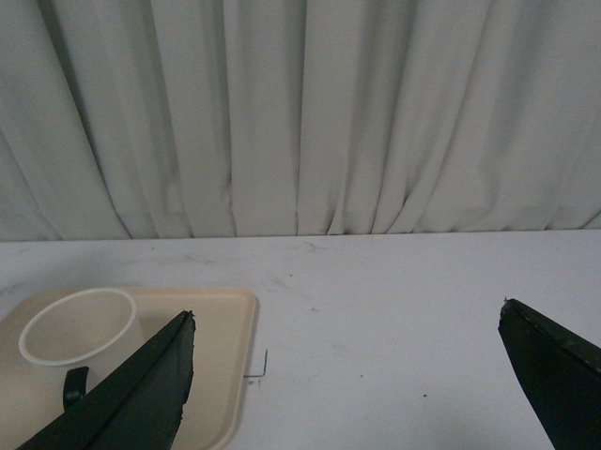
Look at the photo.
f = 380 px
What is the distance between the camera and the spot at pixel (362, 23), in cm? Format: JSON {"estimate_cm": 40.9}
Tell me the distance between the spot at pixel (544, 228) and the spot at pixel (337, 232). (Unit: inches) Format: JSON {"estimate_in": 13.5}
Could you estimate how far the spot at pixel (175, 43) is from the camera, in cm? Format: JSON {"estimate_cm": 42.1}
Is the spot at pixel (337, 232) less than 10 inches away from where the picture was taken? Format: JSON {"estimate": false}
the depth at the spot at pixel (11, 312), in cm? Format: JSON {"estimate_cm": 45.4}
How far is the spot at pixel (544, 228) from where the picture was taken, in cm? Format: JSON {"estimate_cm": 61.4}
